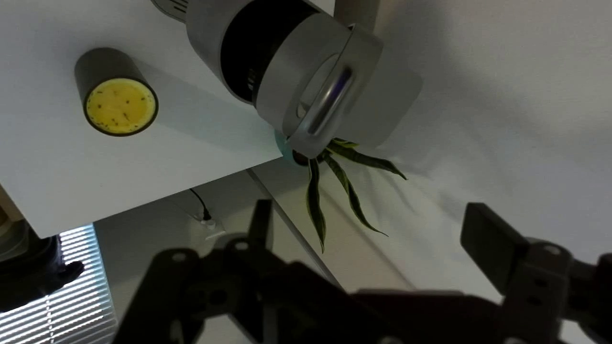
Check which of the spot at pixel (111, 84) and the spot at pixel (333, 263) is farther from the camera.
The spot at pixel (333, 263)
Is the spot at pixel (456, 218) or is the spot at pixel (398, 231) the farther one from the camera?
The spot at pixel (398, 231)
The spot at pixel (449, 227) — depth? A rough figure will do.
889 mm
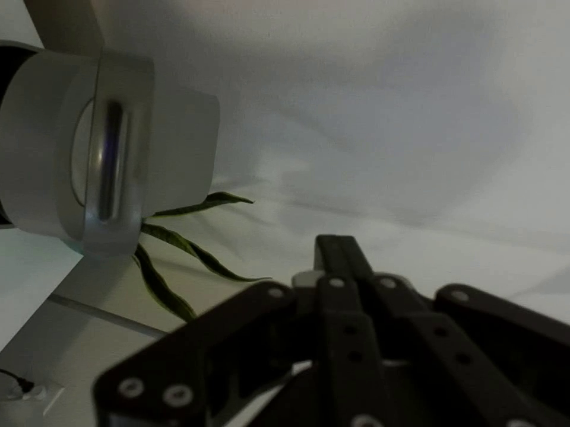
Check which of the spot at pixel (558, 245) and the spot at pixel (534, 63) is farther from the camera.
The spot at pixel (558, 245)
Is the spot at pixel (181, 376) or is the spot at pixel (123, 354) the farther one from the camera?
The spot at pixel (123, 354)
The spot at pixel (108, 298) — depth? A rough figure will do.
1147 mm
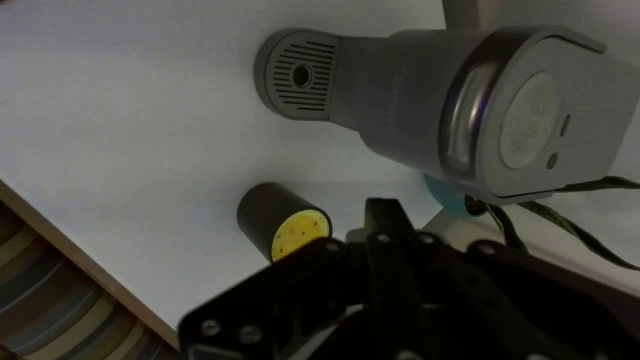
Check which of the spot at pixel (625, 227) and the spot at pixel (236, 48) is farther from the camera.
The spot at pixel (625, 227)
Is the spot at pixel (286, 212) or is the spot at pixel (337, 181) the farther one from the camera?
The spot at pixel (337, 181)
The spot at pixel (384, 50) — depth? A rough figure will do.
331 mm
